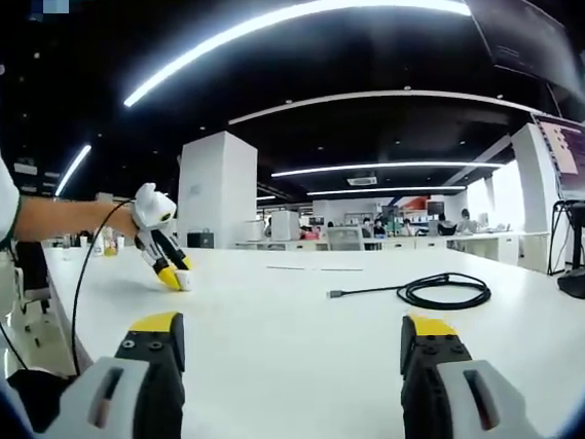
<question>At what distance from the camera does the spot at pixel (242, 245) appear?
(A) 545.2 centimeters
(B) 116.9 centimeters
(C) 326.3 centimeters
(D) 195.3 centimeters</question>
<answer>C</answer>
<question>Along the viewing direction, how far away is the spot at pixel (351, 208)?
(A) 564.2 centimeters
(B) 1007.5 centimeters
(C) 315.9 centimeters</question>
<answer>A</answer>
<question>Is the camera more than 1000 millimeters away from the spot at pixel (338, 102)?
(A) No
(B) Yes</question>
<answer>B</answer>
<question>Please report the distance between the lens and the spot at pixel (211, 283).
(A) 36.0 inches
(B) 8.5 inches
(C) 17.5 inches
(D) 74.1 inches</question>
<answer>C</answer>
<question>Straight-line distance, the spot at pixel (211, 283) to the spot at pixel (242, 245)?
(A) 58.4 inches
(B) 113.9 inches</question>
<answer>B</answer>
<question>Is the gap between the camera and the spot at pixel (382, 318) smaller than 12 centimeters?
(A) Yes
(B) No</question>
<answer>B</answer>
